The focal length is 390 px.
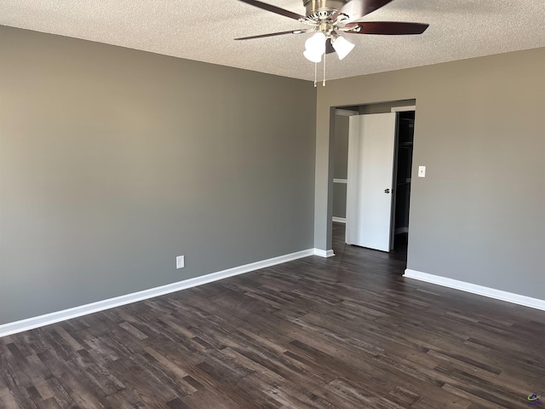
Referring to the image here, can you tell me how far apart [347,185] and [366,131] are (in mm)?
850

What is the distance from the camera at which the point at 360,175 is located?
5840 millimetres

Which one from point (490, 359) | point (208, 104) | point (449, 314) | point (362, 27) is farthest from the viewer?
point (208, 104)

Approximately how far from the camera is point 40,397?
229 cm

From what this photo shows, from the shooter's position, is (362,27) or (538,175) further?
(538,175)

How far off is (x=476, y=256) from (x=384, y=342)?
163 centimetres

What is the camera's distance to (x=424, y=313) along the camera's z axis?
3482 millimetres

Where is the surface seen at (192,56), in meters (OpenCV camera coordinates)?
(-0.78, -1.43, 3.78)

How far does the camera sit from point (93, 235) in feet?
11.2

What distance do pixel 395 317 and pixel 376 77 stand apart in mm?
2708

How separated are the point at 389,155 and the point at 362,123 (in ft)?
2.12

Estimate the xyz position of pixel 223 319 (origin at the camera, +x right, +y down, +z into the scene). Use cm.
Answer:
(-42, 99, 335)

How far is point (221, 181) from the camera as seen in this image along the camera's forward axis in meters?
4.30

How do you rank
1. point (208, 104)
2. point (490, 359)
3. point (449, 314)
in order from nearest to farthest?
point (490, 359) → point (449, 314) → point (208, 104)

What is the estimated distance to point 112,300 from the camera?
11.8ft

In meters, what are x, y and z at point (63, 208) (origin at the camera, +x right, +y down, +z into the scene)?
(-1.72, 0.03, 3.23)

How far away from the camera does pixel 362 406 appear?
87.4 inches

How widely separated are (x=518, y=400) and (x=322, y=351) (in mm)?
1205

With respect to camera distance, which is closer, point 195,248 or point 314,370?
point 314,370

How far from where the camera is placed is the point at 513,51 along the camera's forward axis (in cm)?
354

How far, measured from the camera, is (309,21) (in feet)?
7.54

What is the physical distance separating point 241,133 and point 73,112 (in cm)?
176

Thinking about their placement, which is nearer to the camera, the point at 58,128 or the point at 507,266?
the point at 58,128
